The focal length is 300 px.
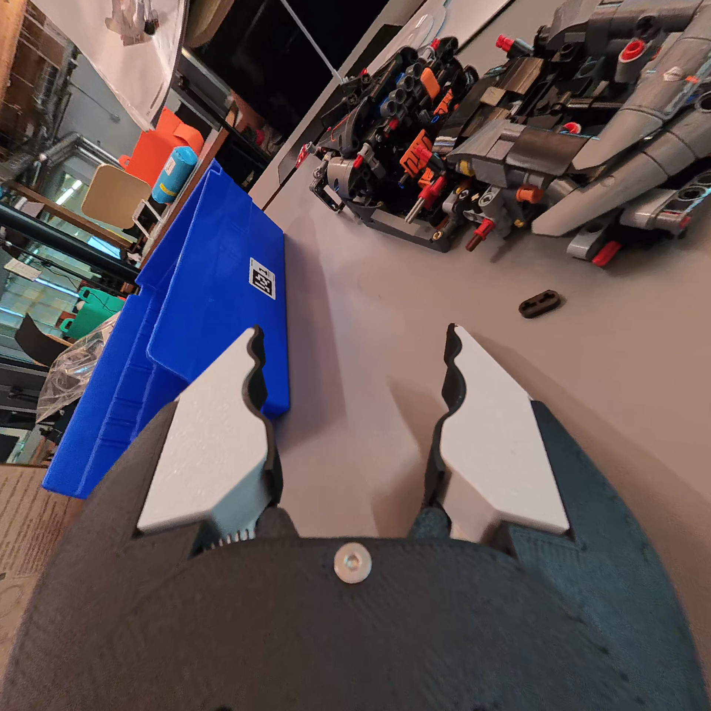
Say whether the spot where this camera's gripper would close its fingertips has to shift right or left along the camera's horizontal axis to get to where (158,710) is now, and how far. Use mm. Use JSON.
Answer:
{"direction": "left", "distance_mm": 24}

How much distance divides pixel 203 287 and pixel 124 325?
23.7cm

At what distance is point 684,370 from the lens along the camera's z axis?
9.4 cm

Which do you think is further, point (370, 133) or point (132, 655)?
point (370, 133)

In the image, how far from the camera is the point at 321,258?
11.43 inches

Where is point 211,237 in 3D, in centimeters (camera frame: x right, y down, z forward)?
(-11.9, -9.8, 24.7)

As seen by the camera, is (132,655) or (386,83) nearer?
(132,655)

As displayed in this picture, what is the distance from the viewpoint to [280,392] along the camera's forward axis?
228mm

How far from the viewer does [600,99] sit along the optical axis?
0.371 ft

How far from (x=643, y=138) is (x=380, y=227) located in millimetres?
153

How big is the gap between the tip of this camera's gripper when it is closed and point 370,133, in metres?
0.142

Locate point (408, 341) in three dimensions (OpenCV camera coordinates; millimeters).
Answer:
(31, -8, 176)

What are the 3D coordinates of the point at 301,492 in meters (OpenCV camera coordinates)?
(-0.034, 0.086, 0.187)

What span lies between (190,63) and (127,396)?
130.1cm

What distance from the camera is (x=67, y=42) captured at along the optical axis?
438.3cm

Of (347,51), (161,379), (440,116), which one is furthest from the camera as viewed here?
(347,51)

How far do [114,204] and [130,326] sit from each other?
1.833 meters

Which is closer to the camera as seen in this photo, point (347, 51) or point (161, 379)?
point (161, 379)

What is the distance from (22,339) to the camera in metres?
2.296

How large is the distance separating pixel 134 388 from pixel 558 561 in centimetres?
39.8

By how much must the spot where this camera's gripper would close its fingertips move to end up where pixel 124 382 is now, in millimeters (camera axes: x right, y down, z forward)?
(-254, 45, 177)

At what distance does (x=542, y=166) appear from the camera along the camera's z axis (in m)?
0.110

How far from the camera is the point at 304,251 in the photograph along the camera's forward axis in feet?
1.063

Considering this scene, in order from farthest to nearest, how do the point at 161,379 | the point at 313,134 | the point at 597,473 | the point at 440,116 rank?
1. the point at 313,134
2. the point at 161,379
3. the point at 440,116
4. the point at 597,473

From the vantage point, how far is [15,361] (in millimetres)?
1063

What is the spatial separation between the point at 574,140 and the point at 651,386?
8.8 cm

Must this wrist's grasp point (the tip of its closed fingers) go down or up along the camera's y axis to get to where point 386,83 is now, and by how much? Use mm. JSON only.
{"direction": "up", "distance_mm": 153}
